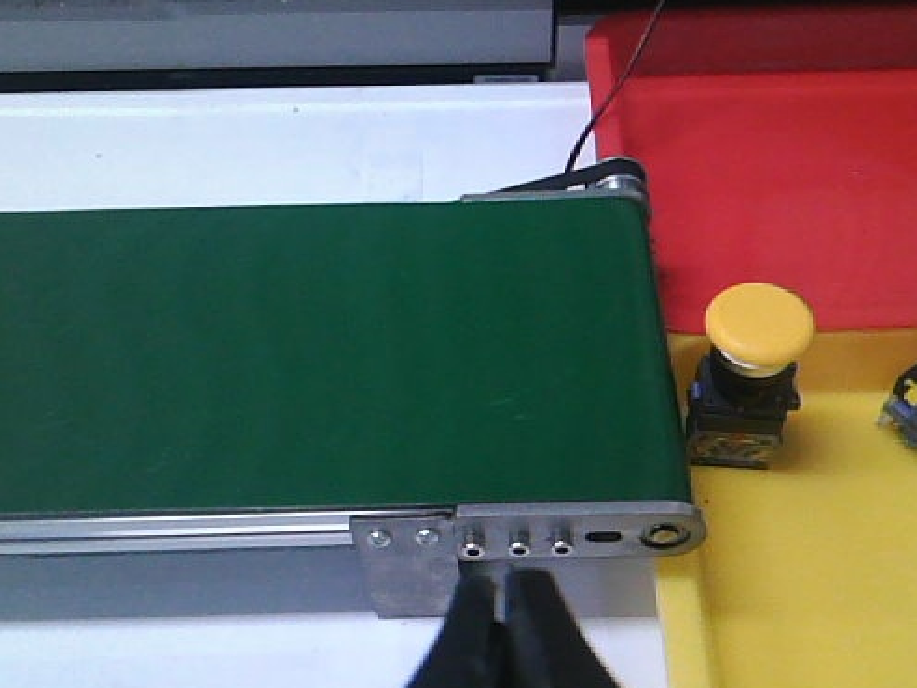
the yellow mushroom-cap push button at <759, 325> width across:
0.04 metres
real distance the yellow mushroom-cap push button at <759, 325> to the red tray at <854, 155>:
0.23 metres
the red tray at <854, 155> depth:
0.51 metres
